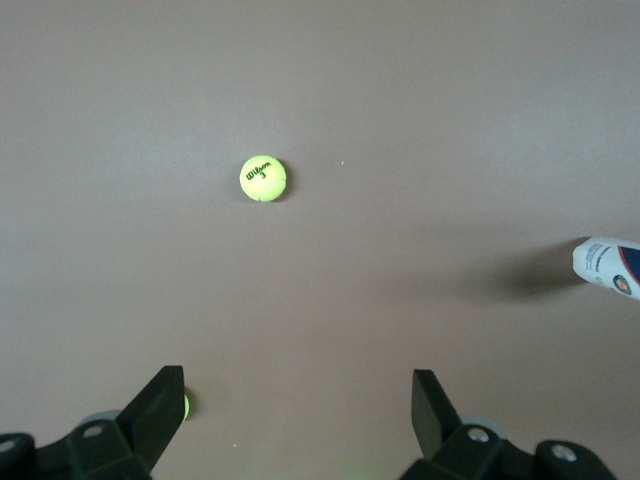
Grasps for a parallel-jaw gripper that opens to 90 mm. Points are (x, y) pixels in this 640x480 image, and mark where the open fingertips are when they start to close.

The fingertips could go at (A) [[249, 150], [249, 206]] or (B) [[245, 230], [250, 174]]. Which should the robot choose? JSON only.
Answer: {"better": "A", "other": "finger_hits_object"}

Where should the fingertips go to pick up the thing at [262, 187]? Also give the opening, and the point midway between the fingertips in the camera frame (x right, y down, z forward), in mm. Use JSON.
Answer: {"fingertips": [[263, 207], [266, 149]], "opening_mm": 86, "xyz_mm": [-88, -99, 588]}

